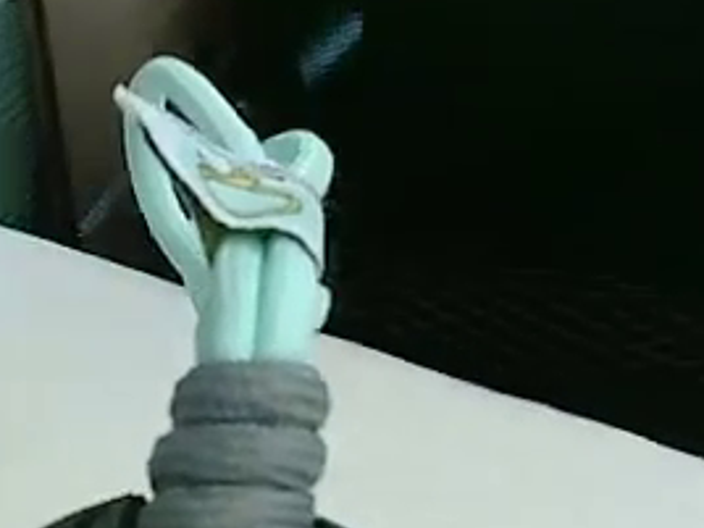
Operator: Does pixel <200, 479> or pixel <132, 298> sit farther from the camera? Tell me briefly.
Robot: Pixel <132, 298> sits farther back.
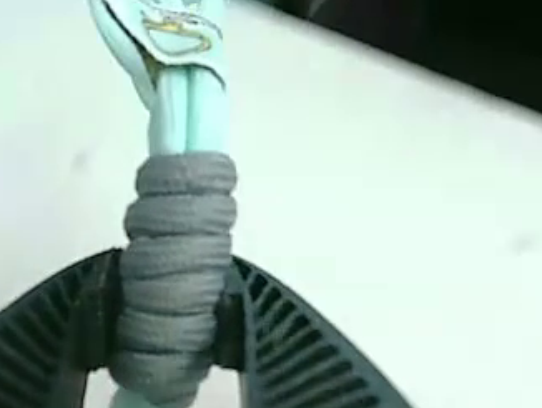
Operator: Does pixel <50, 100> or pixel <130, 385> sit farther from the camera? Tell me briefly.
Robot: Pixel <50, 100> sits farther back.
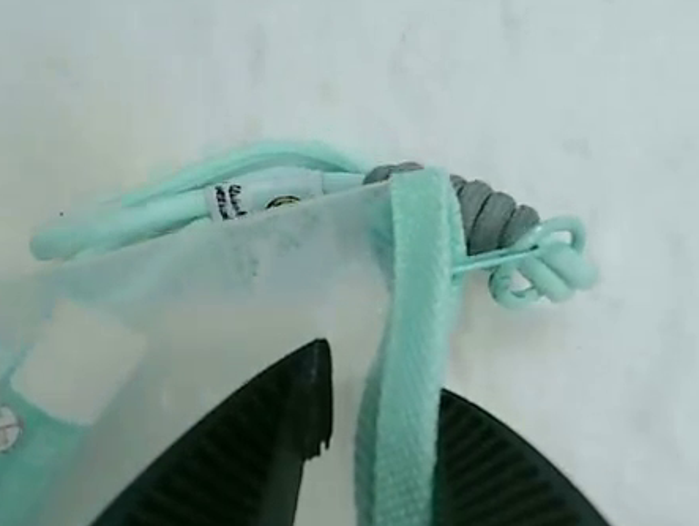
Operator: Does pixel <33, 52> or pixel <595, 217> sit farther from the camera? Tell me briefly.
Robot: Pixel <33, 52> sits farther back.
